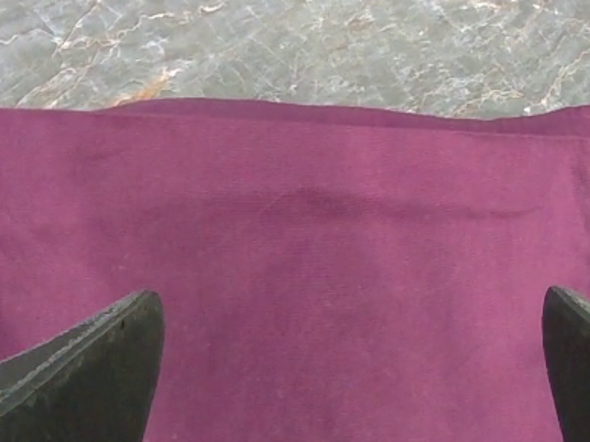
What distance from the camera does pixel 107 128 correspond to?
0.285 meters

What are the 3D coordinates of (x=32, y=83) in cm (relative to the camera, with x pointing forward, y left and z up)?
(37.2, 14.1, 7.5)

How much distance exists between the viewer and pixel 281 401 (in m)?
0.281

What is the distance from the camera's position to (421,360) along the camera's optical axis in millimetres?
290

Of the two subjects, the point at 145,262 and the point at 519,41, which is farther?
the point at 519,41

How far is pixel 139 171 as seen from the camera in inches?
11.29

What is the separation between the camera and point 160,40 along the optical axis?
1.273ft

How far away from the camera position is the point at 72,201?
0.284m

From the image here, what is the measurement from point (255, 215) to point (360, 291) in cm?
5.7

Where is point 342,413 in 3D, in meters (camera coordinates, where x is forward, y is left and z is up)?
(0.281, -0.021, -0.082)

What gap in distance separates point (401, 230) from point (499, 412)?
0.093 m

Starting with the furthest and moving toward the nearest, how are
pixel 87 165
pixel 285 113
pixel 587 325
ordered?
pixel 285 113, pixel 87 165, pixel 587 325

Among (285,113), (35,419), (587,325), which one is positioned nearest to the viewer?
(35,419)

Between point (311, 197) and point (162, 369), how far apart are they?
97mm

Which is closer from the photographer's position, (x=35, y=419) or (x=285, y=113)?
(x=35, y=419)

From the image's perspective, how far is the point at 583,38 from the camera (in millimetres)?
422

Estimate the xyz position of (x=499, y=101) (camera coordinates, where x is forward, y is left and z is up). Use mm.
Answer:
(401, -128, 75)

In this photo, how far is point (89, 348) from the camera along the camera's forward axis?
111 millimetres

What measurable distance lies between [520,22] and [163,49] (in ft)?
0.746

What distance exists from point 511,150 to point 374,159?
66 millimetres

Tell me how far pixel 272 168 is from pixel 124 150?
6.3 centimetres

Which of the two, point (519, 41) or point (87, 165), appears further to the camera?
point (519, 41)

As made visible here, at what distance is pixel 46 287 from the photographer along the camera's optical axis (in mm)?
281
